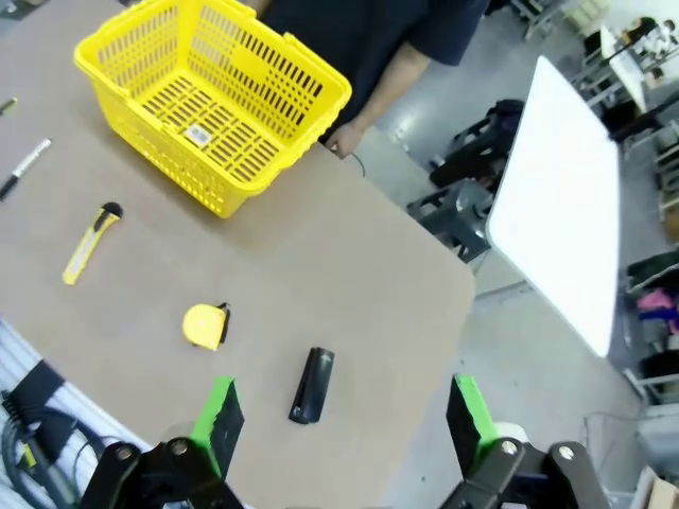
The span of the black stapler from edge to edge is 4.0 centimeters.
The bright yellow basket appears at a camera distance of 64.5 centimeters.
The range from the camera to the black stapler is 53.1 centimeters.
